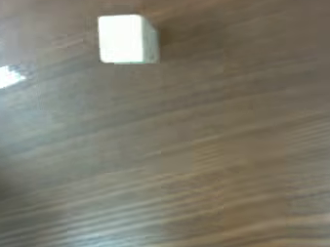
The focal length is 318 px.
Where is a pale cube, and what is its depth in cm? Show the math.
Location: (127, 39)
Endpoints: (127, 15), (129, 63)
Apparent size = sqrt((129 - 127)**2 + (63 - 15)**2) = 48 px
Real size ~ 3.2 cm
Distance = focal length * real size / apparent size = 318 * 3.2 / 48 = 21.2 cm
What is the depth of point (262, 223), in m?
0.337
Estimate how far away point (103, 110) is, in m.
0.328
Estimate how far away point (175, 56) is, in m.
0.302
